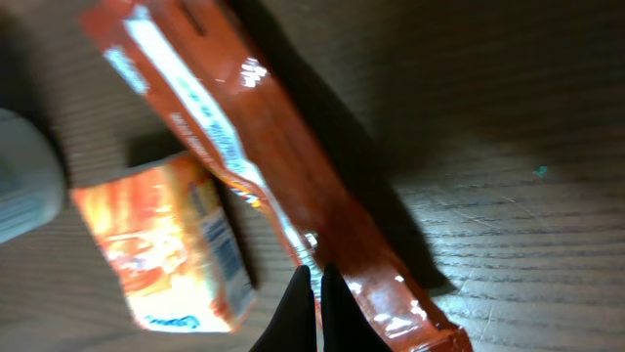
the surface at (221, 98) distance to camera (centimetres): 10.0
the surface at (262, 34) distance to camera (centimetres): 11.0
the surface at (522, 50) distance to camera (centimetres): 8.7
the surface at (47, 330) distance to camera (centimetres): 22.9
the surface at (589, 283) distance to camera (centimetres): 10.0
